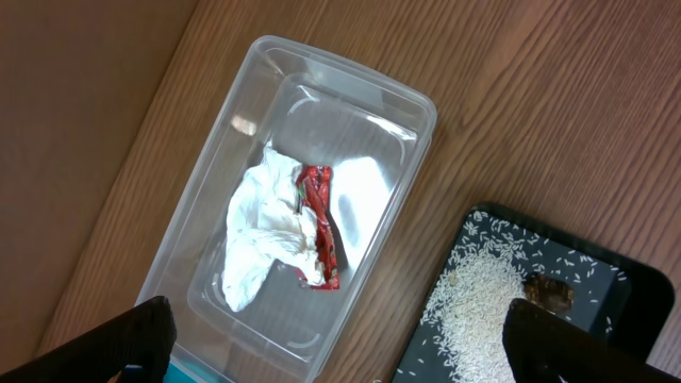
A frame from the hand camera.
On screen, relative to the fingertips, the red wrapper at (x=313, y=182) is higher.
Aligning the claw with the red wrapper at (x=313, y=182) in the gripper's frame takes 2.9 cm left and 8.2 cm down.
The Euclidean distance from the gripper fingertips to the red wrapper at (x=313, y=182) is 29.8 cm.
